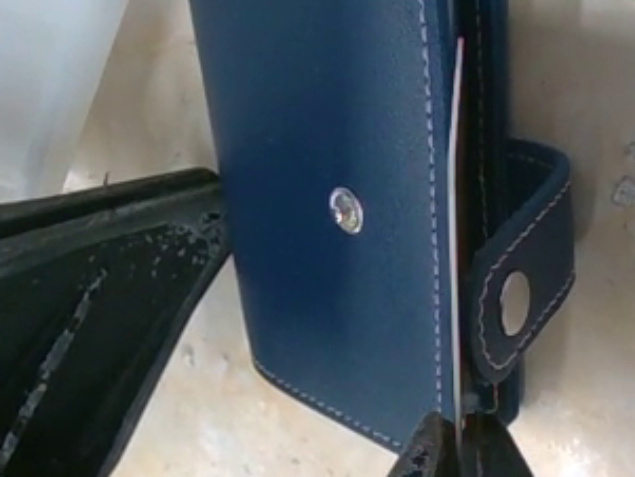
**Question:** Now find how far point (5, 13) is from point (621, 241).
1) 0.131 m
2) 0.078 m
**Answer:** 1

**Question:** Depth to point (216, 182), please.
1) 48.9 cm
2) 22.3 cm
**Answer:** 2

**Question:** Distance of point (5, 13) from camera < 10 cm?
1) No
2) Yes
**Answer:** 1

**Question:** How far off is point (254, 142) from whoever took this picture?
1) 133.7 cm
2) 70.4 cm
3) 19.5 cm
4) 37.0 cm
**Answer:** 3

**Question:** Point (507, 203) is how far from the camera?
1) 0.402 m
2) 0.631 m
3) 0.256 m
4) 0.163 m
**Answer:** 4

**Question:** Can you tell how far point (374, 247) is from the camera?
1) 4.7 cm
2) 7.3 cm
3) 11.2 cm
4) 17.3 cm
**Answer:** 4

